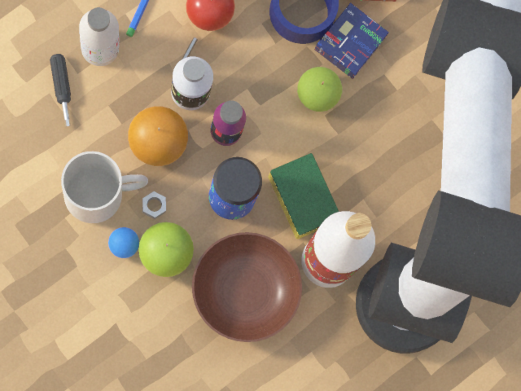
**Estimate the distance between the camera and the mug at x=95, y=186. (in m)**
2.22m

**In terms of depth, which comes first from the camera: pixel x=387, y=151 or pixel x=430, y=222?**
Pixel x=430, y=222

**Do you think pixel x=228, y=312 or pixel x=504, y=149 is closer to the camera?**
Pixel x=504, y=149

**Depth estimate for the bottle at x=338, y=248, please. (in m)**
2.01m

